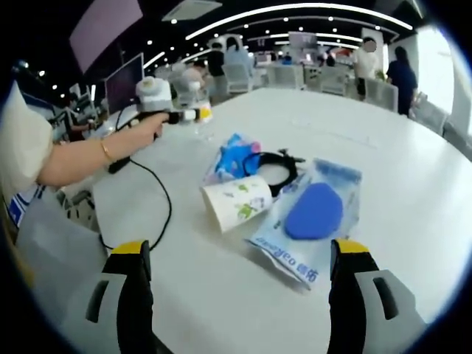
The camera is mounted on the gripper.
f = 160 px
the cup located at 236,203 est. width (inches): 2
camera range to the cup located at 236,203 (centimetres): 18
